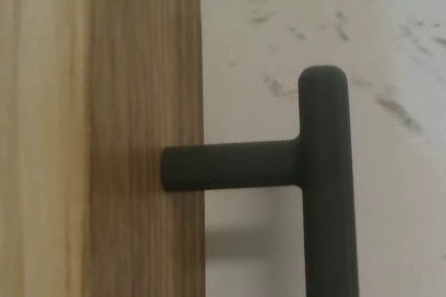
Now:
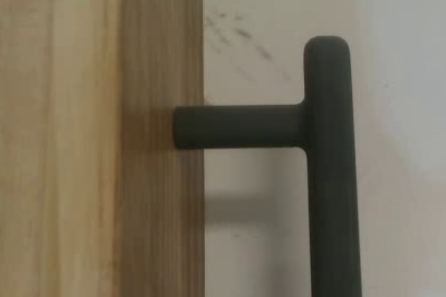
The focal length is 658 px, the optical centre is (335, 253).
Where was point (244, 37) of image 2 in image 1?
[444, 45]
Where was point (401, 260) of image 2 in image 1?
out of view
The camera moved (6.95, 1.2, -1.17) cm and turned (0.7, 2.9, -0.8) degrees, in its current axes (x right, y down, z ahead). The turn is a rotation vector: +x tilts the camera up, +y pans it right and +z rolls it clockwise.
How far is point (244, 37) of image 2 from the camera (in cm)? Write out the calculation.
Match in image 1: (444, 45)
Lens distortion: small
Without the rotation = (444, 45) rotated by (-0.7, -2.9, 0.8) degrees = (412, 57)
Disparity in x = 412 - 244 = 168 px
Pixels from centre = 412 - 335 = 77 px
Depth = (focal length × move right - pixels from centre × move ahead) / disparity = (658 × 6.95 - 77 × (-1.17)) / 168 = (4573.1 - (-90.09)) / 168 = 4663.19 / 168 = 27.8 cm
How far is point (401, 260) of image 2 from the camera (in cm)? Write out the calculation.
Match in image 1: out of view, so can't triangulate
Depth by eye ≈ 26.3 cm
